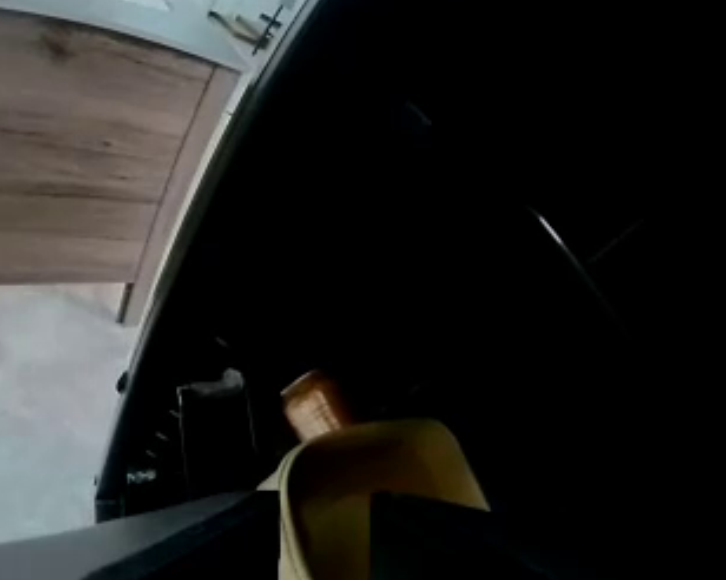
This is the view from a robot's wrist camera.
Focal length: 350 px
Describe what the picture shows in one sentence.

A tilted view into a very dark space shows a yellow container at the bottom with a small orange-brown object just behind it, while a wood-grain panel and a pale grey floor are visible on the left.

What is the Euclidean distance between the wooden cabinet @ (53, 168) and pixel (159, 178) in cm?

19.5 cm.

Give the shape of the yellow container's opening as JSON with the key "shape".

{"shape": "rounded rectangle"}

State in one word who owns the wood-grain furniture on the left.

Unknown

